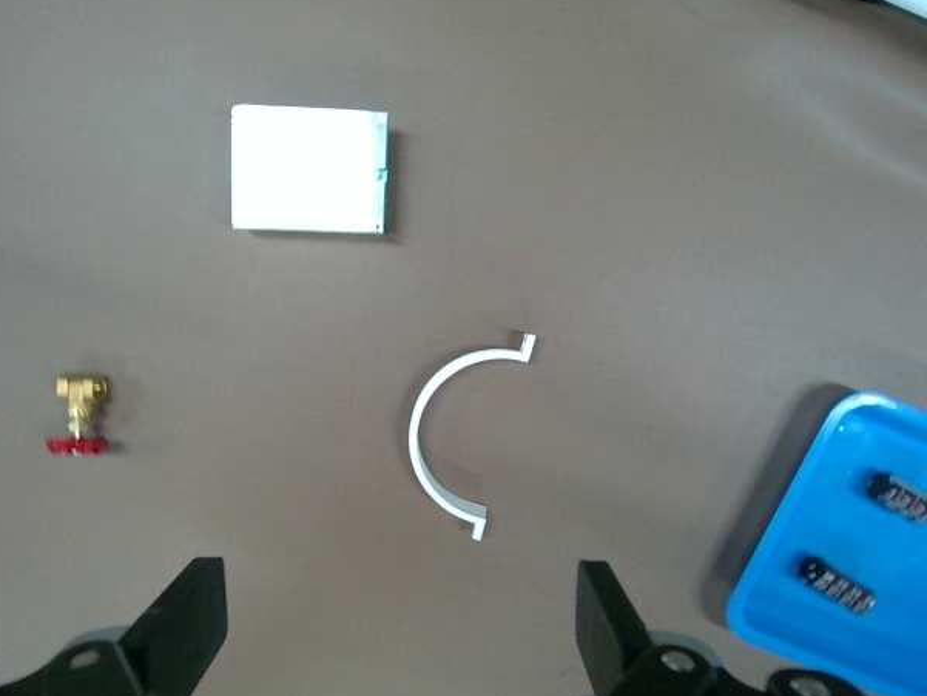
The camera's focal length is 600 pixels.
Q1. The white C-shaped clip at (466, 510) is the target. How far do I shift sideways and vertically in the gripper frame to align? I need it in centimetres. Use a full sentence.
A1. The sideways and vertical offset from the gripper's axis to the white C-shaped clip at (466, 510) is 3.6 centimetres right and 10.9 centimetres down.

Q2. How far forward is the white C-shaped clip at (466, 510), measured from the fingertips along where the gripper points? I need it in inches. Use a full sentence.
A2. Ignoring sideways offset, the white C-shaped clip at (466, 510) is ahead of the fingertips along the approach axis by 15.5 inches.

